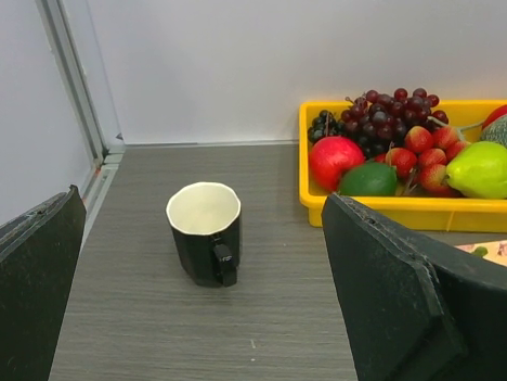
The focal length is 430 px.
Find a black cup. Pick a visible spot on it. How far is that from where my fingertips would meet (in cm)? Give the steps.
Where the fingertips would meet: pixel (206, 206), depth ≈ 14.9 cm
Black cup: pixel (204, 212), depth ≈ 51.5 cm
Forward = object depth - fingertip depth = 51.5 - 14.9 = 36.6 cm
Right of the fingertips ≈ -1.0 cm
Down from the fingertips ≈ 5.2 cm
Distance = sqrt(forward^2 + right^2 + down^2) = sqrt(36.6^2 + (-1.0)^2 + 5.2^2) = 37.0 cm
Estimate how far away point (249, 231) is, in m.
0.583
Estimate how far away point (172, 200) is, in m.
0.492
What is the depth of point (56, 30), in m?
0.662
